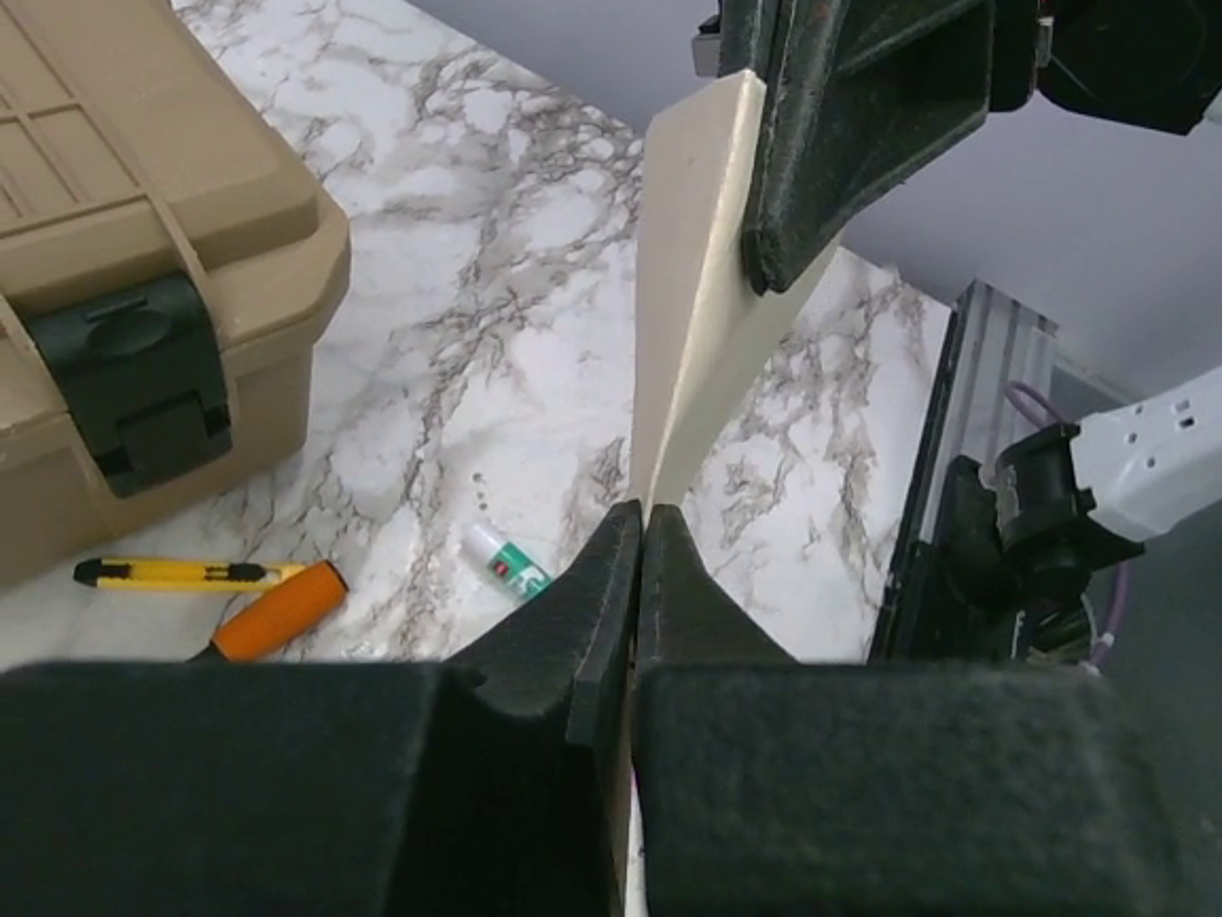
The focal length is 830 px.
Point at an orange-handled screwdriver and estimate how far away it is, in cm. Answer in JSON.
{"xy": [303, 600], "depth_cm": 41.6}
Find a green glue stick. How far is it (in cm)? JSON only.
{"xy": [488, 545], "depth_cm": 47.4}
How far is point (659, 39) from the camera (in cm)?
69.9
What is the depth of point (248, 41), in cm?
63.4
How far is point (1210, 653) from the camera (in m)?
0.637
